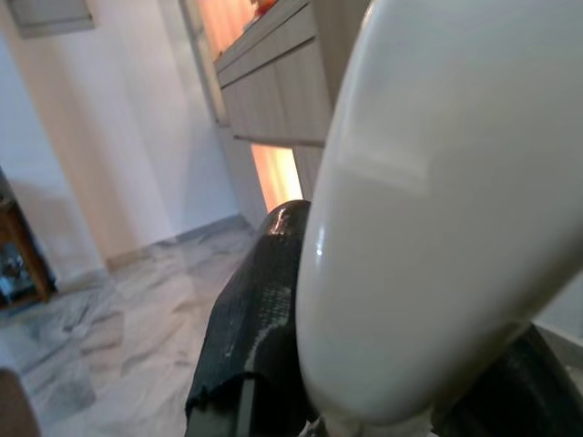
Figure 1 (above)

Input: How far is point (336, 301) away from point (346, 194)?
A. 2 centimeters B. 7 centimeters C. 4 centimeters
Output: A
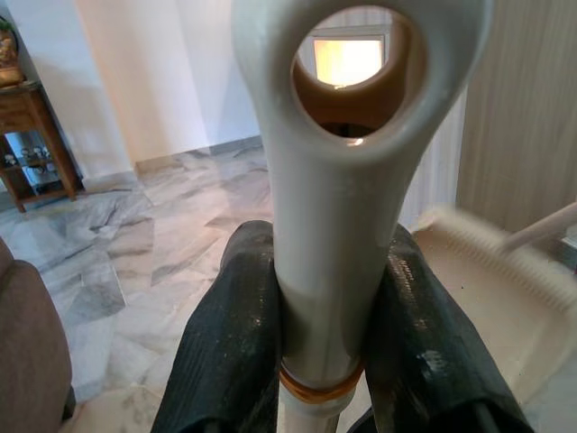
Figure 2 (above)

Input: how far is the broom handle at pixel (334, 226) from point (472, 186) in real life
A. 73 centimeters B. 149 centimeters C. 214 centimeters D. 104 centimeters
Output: D
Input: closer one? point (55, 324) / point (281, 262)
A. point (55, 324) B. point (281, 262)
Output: B
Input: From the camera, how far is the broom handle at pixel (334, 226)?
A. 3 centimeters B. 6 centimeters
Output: B
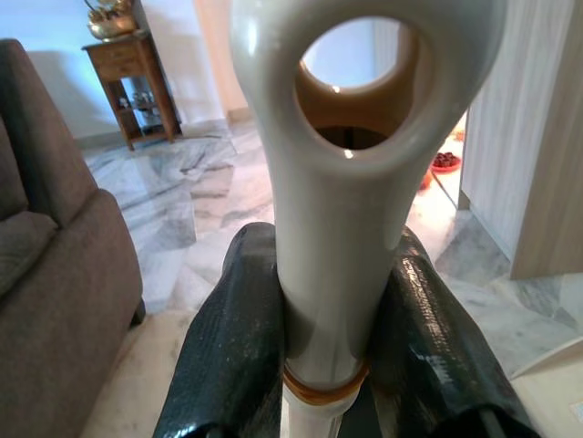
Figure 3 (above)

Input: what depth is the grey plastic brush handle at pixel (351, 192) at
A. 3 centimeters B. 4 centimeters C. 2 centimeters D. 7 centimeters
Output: D
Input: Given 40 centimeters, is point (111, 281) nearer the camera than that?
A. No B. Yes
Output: A
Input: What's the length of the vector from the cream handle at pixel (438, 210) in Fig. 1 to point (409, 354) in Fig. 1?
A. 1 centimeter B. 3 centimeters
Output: B
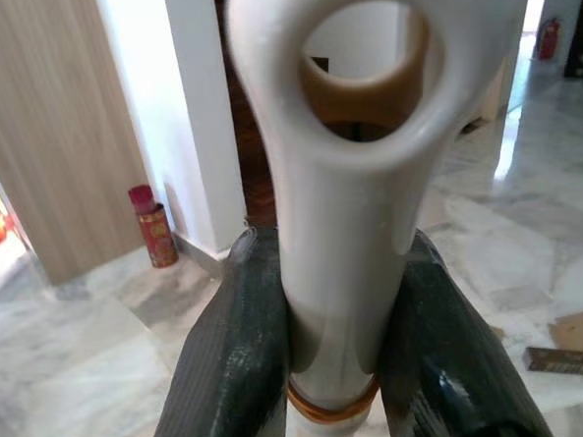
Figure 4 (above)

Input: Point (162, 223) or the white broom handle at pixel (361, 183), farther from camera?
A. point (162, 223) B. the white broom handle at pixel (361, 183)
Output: A
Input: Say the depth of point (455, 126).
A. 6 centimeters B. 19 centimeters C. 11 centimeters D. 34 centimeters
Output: A
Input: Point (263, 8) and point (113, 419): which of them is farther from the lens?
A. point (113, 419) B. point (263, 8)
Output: A
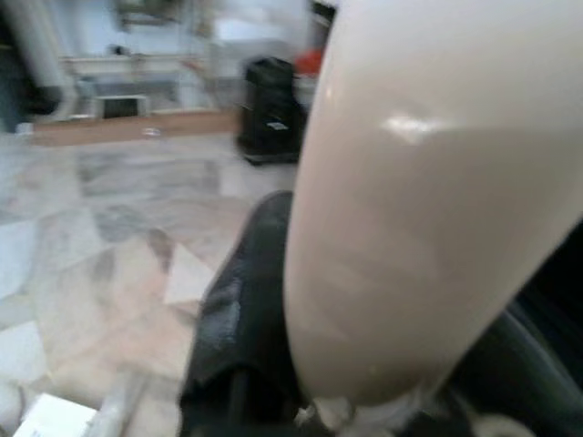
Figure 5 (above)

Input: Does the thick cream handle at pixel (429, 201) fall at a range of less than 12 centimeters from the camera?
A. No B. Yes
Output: B
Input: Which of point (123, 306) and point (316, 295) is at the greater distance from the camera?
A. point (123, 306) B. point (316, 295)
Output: A
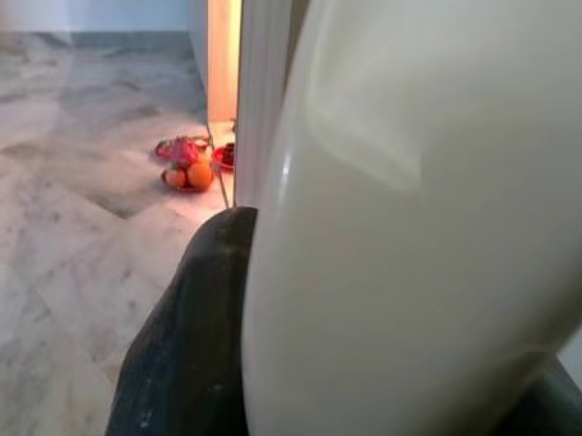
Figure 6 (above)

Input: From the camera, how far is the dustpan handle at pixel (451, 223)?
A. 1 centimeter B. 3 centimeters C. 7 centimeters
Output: C
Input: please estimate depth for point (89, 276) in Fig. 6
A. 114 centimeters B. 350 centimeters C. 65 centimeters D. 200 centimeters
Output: A
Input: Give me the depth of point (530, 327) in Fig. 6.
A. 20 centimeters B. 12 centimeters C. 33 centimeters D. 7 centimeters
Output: D
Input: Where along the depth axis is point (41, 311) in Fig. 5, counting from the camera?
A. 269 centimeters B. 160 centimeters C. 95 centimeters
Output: C
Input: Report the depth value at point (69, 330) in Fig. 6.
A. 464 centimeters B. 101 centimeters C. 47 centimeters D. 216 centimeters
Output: B
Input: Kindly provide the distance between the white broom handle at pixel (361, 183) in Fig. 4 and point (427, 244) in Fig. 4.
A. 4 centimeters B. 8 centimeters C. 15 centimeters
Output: A
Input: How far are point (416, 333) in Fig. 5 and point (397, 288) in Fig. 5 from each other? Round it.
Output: 1 centimeter
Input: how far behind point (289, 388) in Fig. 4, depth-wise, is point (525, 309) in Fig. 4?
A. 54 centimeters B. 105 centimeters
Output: B
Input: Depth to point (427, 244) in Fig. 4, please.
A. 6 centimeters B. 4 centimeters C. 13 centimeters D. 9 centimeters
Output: D
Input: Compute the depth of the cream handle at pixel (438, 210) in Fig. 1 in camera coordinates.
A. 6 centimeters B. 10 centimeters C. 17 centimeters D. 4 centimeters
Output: A
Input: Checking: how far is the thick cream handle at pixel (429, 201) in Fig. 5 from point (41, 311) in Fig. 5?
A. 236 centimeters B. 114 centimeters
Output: B
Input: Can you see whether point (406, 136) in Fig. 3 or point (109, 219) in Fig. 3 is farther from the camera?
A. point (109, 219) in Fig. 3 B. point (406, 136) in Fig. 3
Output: A
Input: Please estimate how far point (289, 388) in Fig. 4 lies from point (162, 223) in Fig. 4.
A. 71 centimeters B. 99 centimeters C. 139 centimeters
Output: C
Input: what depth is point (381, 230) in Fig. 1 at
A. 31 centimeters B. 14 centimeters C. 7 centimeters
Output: C
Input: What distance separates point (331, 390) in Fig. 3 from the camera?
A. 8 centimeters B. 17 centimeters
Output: A
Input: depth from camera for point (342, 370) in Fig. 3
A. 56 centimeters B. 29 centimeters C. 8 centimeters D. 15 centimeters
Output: C
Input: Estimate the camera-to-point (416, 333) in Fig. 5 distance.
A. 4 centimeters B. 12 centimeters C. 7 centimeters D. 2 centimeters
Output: C
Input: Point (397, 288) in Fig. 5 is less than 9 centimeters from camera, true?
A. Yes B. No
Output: A
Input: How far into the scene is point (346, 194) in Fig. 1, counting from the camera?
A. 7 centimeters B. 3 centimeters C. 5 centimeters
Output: A
